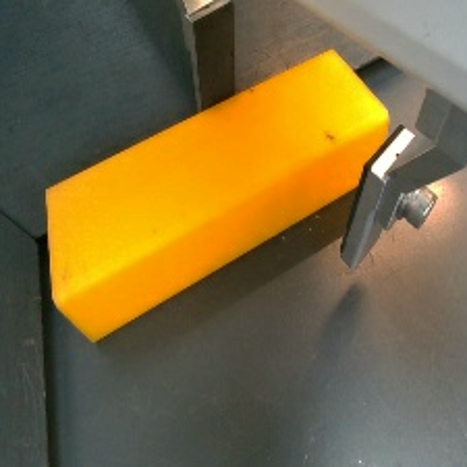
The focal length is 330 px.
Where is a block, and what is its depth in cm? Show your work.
Location: (131, 231)
Edge pixels: (52, 276), (369, 91)
Size in the image = sqrt((369 - 52)^2 + (276 - 91)^2) = 367 px
Real size: about 14.8 cm
Depth = focal length * real size / size in the image = 330 * 14.8 / 367 = 13.3 cm
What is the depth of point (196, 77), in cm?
14.8
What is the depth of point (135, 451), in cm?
12.0
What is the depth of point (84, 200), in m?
0.14
